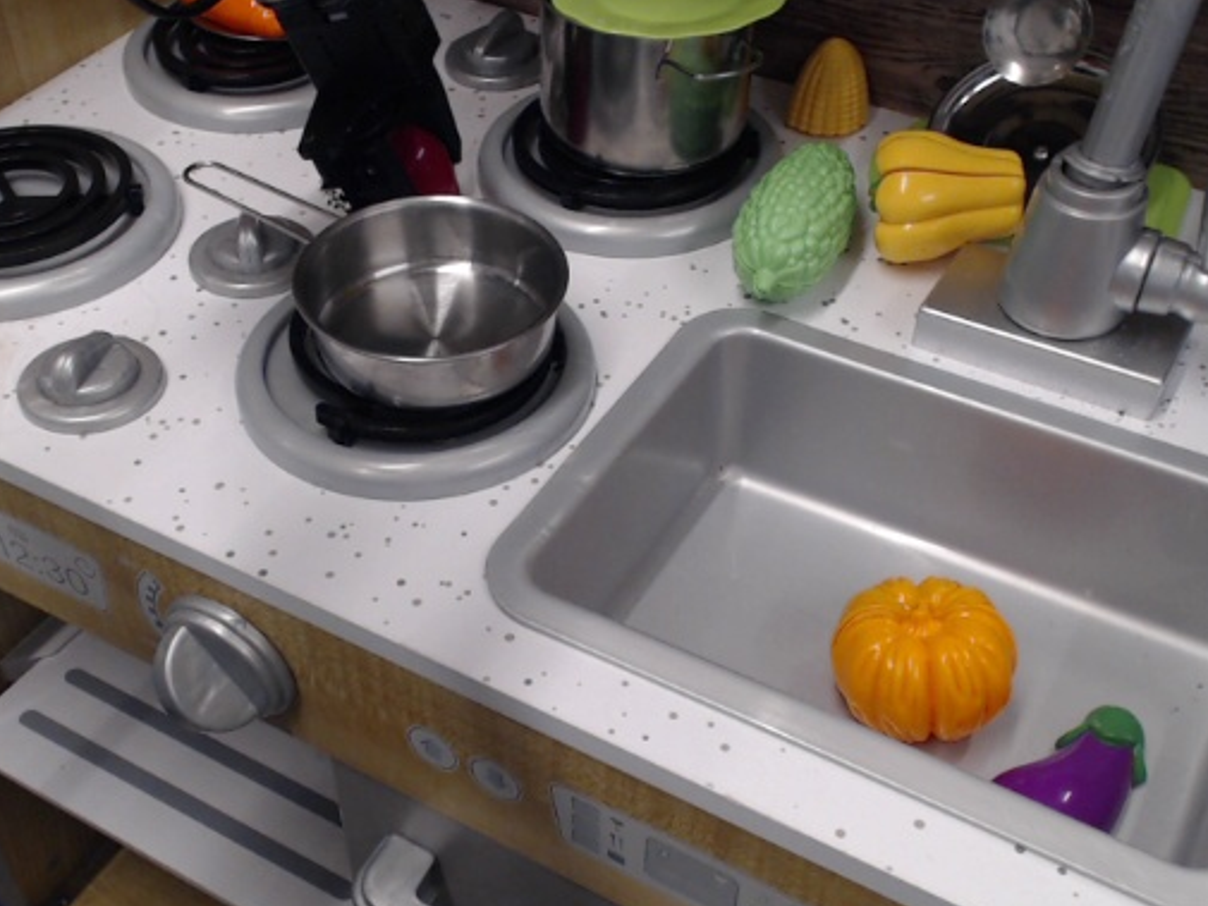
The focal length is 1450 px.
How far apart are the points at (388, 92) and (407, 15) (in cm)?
2.8
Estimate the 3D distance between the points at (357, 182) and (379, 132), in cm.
3.0
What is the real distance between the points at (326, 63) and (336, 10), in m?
0.024
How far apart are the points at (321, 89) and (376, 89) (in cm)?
2.4
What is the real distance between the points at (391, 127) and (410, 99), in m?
0.023
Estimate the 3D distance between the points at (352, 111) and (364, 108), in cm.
0.5
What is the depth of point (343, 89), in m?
0.555
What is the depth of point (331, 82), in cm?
55.4
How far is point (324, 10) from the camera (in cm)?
52.9
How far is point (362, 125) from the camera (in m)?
0.573
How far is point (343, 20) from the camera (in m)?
0.530
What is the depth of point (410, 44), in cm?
53.6
